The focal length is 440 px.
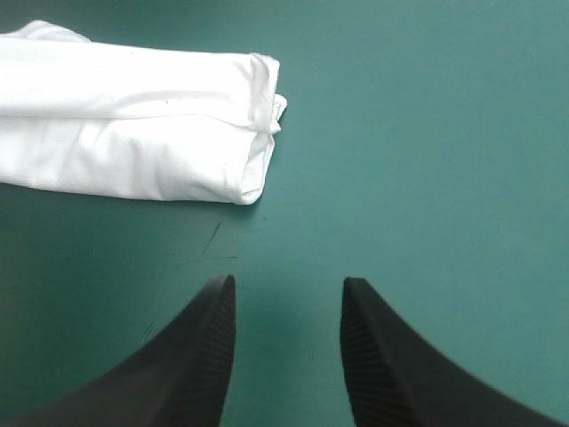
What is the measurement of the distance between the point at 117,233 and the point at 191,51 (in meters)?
0.159

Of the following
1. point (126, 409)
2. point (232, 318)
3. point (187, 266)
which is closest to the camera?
point (126, 409)

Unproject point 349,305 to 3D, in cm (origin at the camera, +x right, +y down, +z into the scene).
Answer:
(1.6, 2.7, 10.7)

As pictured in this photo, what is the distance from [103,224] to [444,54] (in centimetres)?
30.5

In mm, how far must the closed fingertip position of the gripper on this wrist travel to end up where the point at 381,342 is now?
41

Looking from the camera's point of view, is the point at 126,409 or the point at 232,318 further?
the point at 232,318

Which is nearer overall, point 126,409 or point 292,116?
point 126,409

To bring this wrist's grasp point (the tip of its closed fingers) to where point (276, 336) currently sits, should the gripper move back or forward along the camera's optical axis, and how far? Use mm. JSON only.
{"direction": "forward", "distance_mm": 191}

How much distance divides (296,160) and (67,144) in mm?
173

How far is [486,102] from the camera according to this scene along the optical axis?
1.181 ft

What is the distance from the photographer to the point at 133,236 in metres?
0.325

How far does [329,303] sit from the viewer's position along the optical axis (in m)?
0.320

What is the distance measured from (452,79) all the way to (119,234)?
0.291 metres

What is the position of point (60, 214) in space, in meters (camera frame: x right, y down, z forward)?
(-0.164, 0.016, 0.326)

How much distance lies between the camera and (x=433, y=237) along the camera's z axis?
333mm

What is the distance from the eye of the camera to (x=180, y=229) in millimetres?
328

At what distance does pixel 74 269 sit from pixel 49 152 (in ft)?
0.297

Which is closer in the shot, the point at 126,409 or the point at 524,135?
the point at 126,409

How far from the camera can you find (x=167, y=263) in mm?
321

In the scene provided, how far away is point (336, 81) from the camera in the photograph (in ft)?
1.187

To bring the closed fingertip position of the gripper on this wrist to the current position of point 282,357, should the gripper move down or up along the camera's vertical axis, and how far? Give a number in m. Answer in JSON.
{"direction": "down", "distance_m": 0.084}

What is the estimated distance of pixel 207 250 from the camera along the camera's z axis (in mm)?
325

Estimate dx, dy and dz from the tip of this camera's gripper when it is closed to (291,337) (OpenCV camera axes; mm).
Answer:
(4, 71, 192)

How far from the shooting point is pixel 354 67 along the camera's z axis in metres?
0.366

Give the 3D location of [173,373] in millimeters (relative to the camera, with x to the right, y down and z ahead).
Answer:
(-18, 30, 73)

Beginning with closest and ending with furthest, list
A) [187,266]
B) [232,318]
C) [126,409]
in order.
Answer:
[126,409] → [232,318] → [187,266]

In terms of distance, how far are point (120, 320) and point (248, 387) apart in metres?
0.101
